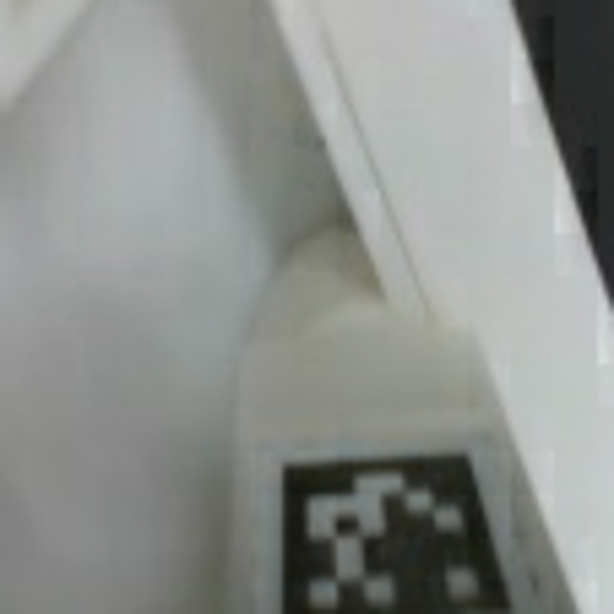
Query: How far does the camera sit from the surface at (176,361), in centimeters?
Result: 14.1 cm
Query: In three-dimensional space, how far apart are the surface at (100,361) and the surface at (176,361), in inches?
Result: 0.5 in
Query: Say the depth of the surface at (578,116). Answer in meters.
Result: 0.141 m
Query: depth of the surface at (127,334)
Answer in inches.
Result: 5.5 in
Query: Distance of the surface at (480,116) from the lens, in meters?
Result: 0.110 m
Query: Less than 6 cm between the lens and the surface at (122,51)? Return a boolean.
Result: false
